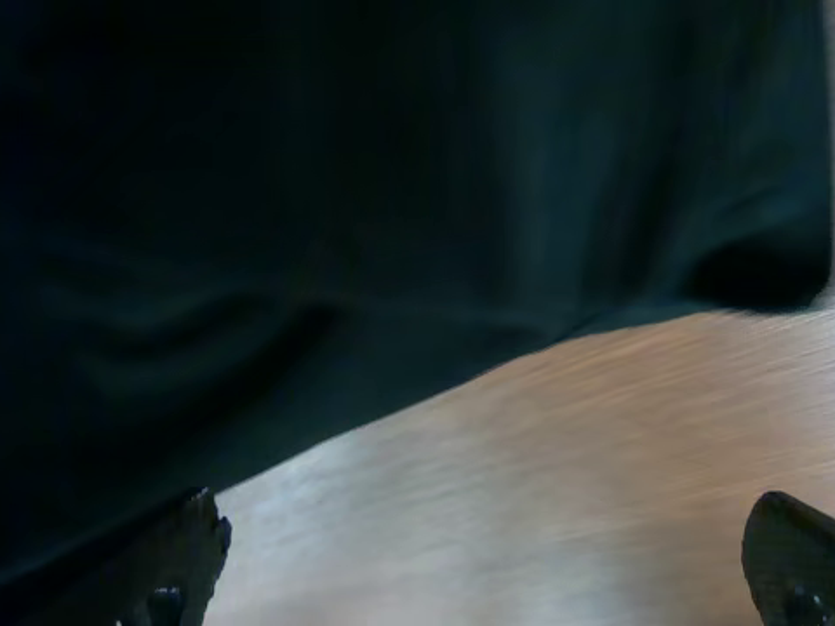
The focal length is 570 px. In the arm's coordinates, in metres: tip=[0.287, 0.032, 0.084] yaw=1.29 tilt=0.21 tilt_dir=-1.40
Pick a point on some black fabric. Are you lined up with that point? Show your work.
Black fabric: pixel (298, 202)
Going straight down, the gripper lands at: (537, 293)
Error right in the image ~ -0.072 m
Error up in the image ~ 0.023 m
Image right, in the arm's axes = (cos(yaw), sin(yaw)) = (cos(1.29), sin(1.29)) = (0.277, 0.961)
Image up, in the arm's axes = (-sin(yaw), cos(yaw)) = (-0.961, 0.277)
Move = error right * image right + error up * image up = -0.072 * (0.277, 0.961) + 0.023 * (-0.961, 0.277) = (-0.042, -0.063) m
Target = tip + move = (0.287, 0.032) + (-0.042, -0.063) = (0.245, -0.031) m
Distance to move = sqrt((-0.042)**2 + (-0.063)**2) = 0.076 m
Lined up (within 0.02 m)? 0.076 >= 0.02, so no
